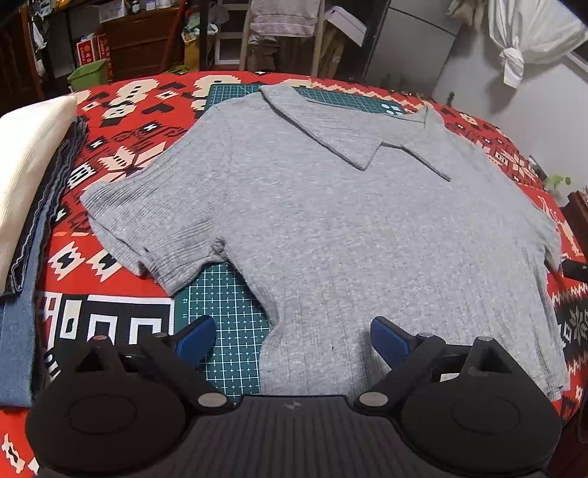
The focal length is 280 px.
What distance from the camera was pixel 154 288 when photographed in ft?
0.56

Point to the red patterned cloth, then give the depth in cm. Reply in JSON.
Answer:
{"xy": [121, 110], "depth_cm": 27.9}

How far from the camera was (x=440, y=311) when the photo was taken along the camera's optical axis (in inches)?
7.47

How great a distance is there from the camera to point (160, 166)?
0.734ft

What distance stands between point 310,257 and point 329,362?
7.5 cm

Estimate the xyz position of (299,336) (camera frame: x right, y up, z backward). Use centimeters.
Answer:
(0.3, -5.1, -16.4)

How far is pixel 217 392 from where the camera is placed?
2.52 inches

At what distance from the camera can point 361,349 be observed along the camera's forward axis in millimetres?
166

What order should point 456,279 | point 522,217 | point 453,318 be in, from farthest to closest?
point 522,217, point 456,279, point 453,318

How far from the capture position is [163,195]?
20.6 centimetres

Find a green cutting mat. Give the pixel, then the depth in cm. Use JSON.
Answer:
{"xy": [220, 313], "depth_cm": 16.8}

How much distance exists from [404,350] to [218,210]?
163 millimetres

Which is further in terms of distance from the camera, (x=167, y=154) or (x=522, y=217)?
(x=522, y=217)

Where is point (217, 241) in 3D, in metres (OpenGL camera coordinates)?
(-0.052, 0.009, -0.181)

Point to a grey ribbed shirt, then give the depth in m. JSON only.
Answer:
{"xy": [330, 220], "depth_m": 0.219}

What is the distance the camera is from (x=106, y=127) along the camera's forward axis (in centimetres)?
25.6

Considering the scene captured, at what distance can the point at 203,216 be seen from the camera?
0.20 metres

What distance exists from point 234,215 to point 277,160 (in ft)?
0.26

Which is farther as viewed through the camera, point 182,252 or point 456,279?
point 456,279

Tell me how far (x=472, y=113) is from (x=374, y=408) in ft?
6.18
